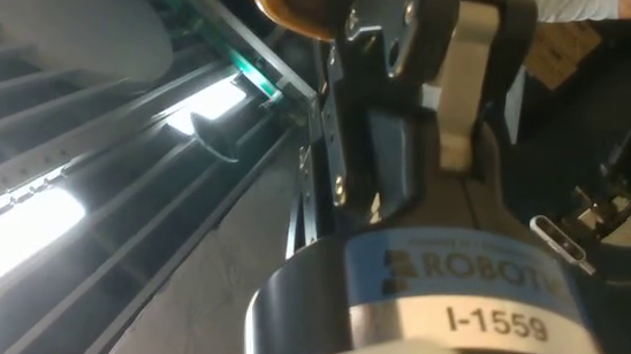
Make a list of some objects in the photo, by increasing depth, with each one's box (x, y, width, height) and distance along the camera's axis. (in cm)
1. cardboard box: [525, 22, 77, 69], 313.5 cm
2. fluorescent ceiling light: [167, 75, 78, 61], 405.8 cm

